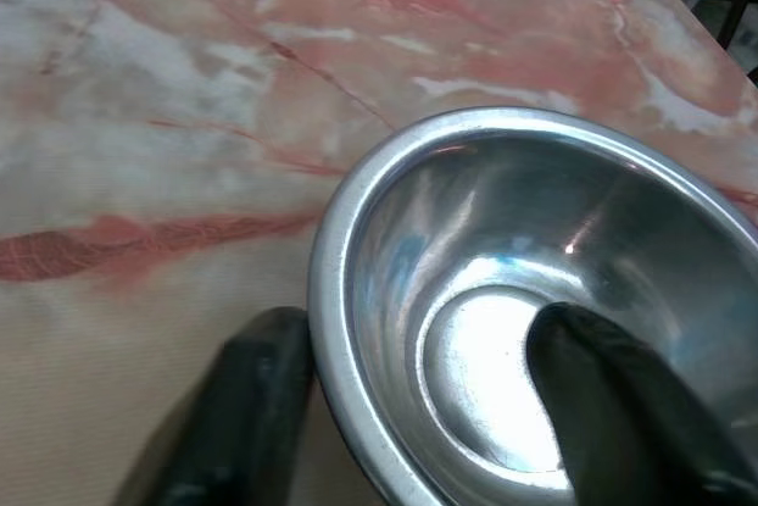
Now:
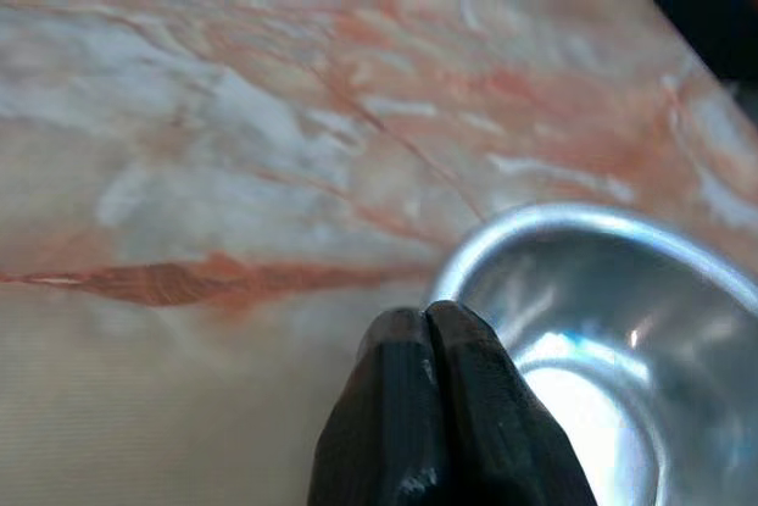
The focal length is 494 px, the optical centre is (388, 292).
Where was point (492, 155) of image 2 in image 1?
[419, 79]
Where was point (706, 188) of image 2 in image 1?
[655, 95]
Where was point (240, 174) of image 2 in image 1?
[128, 124]
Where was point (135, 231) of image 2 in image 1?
[4, 198]
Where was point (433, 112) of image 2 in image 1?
[351, 37]
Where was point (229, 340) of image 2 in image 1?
[124, 310]
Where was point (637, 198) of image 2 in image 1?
[582, 110]
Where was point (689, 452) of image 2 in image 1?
hidden
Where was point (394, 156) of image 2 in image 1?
[308, 88]
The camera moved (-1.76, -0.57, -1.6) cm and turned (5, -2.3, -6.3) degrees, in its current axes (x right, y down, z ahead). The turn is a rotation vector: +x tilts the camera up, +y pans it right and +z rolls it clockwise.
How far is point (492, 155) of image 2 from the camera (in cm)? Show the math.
Same point in image 1: (419, 79)
Lens distortion: small
Without the rotation = (419, 79) rotated by (-5, 2.3, 6.3) degrees = (458, 133)
Shift in x = 458 - 492 = -34 px
Pixels from centre = 458 - 388 = 70 px
Depth = (focal length * move right - pixels from centre * move ahead) / shift = (494 * (-1.76) - 70 * (-1.6)) / (-34) = (-869.44 - (-112)) / (-34) = -757.44 / (-34) = 22.3 cm
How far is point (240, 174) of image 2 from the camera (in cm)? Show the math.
Same point in image 1: (128, 124)
Lens distortion: small
Without the rotation = (128, 124) rotated by (-5, 2.3, 6.3) degrees = (176, 149)
Shift in x = 176 - 240 = -64 px
Pixels from centre = 176 - 388 = -212 px
Depth = (focal length * move right - pixels from centre * move ahead) / shift = (494 * (-1.76) - (-212) * (-1.6)) / (-64) = (-869.44 - 339.2) / (-64) = -1208.64 / (-64) = 18.9 cm
